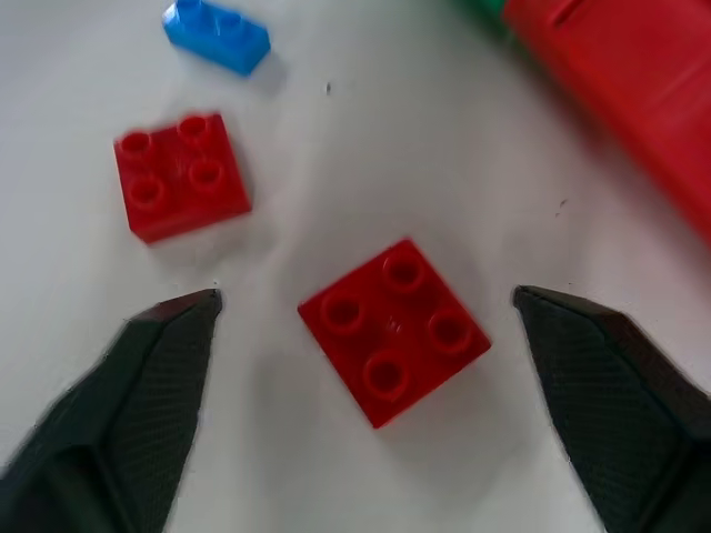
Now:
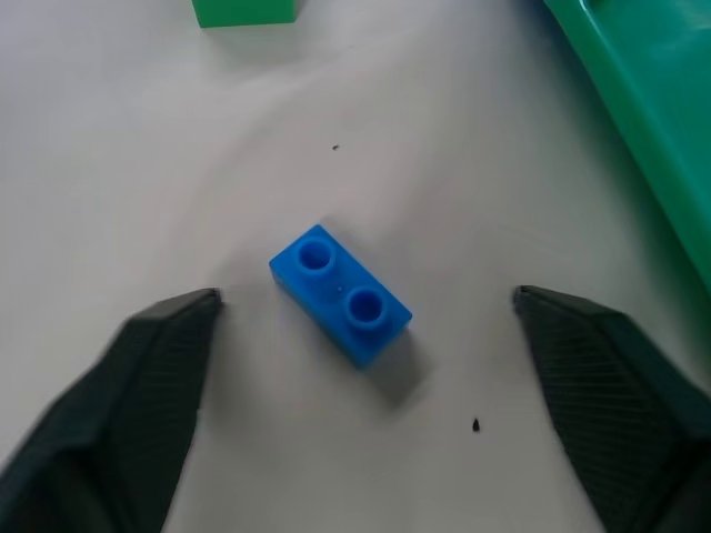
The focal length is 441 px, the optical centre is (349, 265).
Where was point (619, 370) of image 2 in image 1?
on the gripper
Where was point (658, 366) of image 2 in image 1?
on the gripper
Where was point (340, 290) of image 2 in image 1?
moved
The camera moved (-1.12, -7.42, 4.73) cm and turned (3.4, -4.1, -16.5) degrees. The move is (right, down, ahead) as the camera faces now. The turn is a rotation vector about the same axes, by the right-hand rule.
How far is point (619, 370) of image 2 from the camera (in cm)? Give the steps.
Match in image 1: it moves with the camera, so can't triangulate
Depth by eye: about 6.5 cm
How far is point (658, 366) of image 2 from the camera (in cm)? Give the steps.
Match in image 1: it moves with the camera, so can't triangulate
Depth by eye: about 6.3 cm
